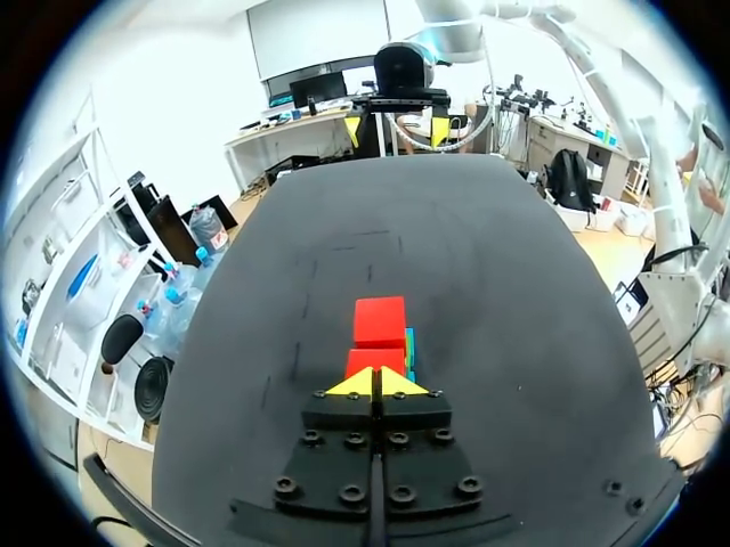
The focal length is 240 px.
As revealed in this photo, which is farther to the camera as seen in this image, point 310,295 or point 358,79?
point 358,79

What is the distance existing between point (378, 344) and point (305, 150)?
3307 millimetres

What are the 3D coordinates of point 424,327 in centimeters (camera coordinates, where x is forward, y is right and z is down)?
(26.7, 5.6, 5.6)

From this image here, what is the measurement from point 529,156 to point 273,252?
2154 millimetres

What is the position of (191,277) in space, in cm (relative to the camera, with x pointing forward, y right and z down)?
(101.7, -100.0, -0.6)

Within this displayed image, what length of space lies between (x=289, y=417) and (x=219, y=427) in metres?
0.099

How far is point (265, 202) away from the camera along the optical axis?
0.547 meters

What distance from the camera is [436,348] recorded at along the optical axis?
0.815 ft

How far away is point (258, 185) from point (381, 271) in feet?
9.692

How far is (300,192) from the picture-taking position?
549 mm

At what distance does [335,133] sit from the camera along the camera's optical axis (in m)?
2.620

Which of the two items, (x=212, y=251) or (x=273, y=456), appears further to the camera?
(x=212, y=251)

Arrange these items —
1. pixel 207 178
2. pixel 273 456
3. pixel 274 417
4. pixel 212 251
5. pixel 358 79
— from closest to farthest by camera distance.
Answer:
pixel 273 456 → pixel 274 417 → pixel 212 251 → pixel 207 178 → pixel 358 79

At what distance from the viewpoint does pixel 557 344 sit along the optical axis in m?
0.220

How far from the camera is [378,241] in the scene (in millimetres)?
380

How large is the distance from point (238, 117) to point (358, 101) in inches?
117.86

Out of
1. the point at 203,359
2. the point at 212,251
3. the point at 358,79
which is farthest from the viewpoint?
the point at 358,79

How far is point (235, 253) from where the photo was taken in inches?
16.34

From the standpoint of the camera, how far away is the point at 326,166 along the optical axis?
0.643m

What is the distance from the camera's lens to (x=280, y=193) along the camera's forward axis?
22.23 inches

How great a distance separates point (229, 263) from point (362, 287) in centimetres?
27.2

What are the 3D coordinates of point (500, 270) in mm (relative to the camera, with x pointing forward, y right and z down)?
(308, 175, -11)

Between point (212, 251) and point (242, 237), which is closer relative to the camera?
point (242, 237)
